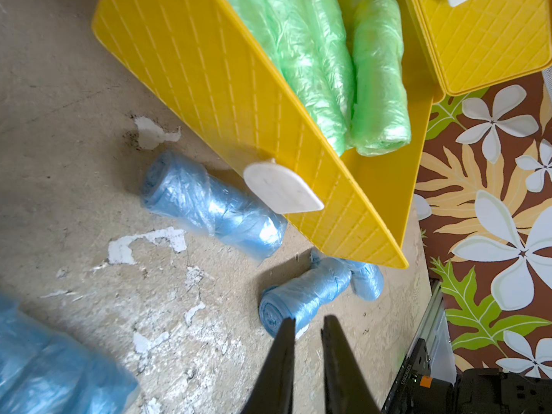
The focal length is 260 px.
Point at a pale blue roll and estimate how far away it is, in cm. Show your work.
Location: (224, 213)
Edges: (146, 174), (283, 238)
Size in the image = √((283 - 146)² + (238 - 174)²) = 151 px
Actual size ≈ 10.4 cm
Depth = focal length × actual size / size in the image = 260 × 10.4 / 151 = 17.9 cm
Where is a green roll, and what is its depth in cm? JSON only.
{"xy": [380, 125], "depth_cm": 16.0}
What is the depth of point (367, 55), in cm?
16.9
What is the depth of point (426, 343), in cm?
53.5
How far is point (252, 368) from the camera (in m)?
0.213
